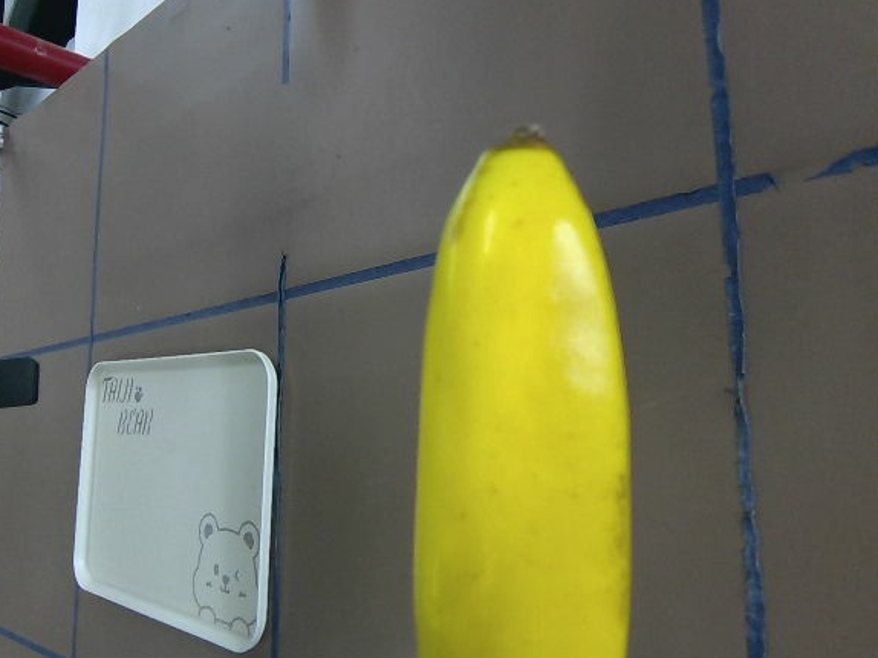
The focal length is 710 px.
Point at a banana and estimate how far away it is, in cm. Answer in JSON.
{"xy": [522, 516], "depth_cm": 10.4}
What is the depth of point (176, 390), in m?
0.75
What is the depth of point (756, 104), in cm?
38.1
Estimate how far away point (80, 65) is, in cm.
115.0
